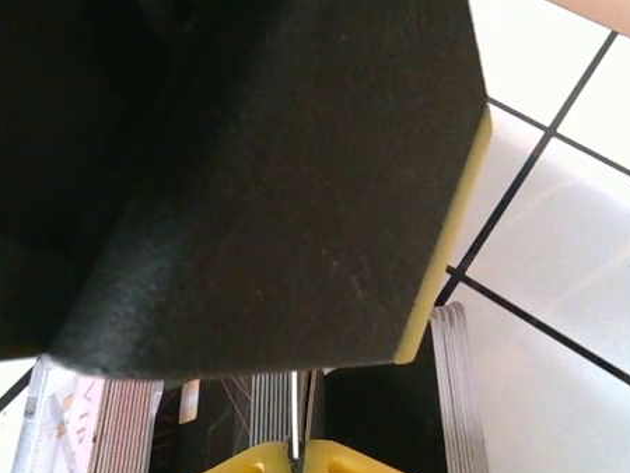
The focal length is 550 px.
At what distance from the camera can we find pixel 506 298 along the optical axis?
21.9cm

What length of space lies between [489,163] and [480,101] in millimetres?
201

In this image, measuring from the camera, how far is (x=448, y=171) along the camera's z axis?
2.51 inches

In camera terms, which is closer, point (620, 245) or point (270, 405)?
point (270, 405)

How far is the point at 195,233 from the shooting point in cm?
3.9

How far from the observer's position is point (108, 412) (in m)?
0.125

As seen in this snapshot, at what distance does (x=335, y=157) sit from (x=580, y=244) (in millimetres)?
219

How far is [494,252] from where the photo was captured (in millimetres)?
230

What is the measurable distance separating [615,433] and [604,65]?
20.0 cm

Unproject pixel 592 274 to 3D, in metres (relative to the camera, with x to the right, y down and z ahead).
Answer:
(0.113, 0.016, 0.230)

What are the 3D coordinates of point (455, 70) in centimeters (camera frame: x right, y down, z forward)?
(1.5, -1.8, 6.2)

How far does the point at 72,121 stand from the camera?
3.8 centimetres

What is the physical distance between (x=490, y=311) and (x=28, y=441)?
16.4cm

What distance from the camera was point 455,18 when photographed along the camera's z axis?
61 millimetres

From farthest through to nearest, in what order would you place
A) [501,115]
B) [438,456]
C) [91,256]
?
1. [501,115]
2. [438,456]
3. [91,256]

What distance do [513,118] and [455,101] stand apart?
0.231 metres

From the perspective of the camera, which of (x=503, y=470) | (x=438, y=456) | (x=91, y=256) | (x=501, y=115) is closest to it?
(x=91, y=256)

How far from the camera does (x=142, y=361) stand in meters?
0.037

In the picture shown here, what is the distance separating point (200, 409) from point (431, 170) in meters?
0.092

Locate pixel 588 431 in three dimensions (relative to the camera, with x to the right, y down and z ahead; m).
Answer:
(0.096, 0.068, 0.193)

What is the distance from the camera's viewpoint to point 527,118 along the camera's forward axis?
277 millimetres

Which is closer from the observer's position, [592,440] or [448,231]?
[448,231]

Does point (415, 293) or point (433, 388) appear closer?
point (415, 293)
